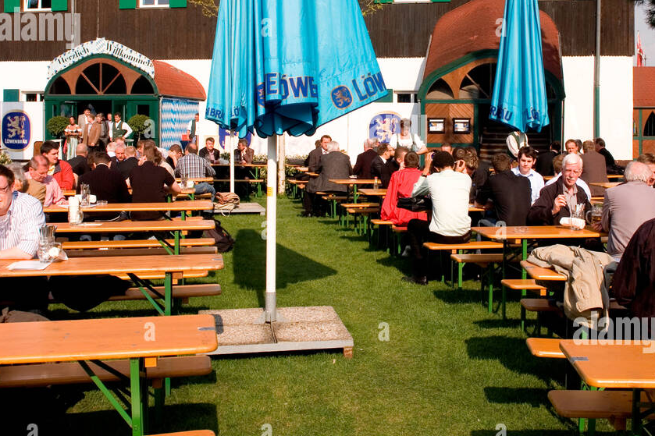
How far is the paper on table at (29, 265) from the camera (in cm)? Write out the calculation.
Edge pixels: (9, 265), (49, 264)
Real span ≈ 25.9 cm
Span in the image = √((49 − 9)² + (265 − 264)²) = 40 px
Focal length ≈ 780 px
Distance = focal length × real span ÷ span in the image = 780 × 25.9 ÷ 40 = 505.1 cm
